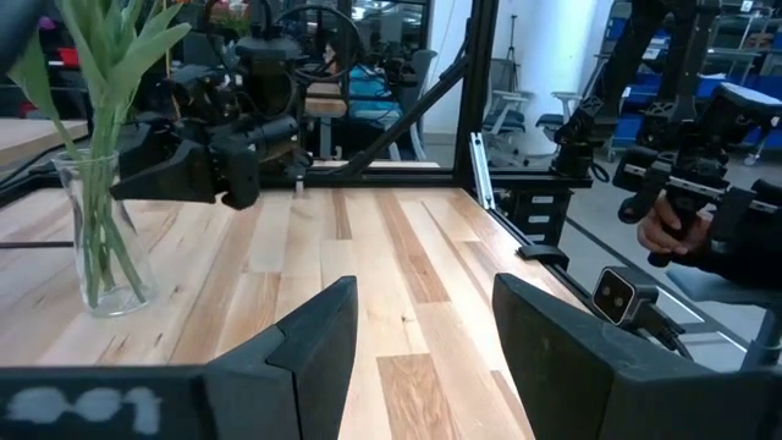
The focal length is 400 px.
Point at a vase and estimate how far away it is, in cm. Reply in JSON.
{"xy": [117, 285], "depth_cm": 35.9}
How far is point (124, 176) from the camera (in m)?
0.38
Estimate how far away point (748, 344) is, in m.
1.70
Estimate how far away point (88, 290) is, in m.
0.35
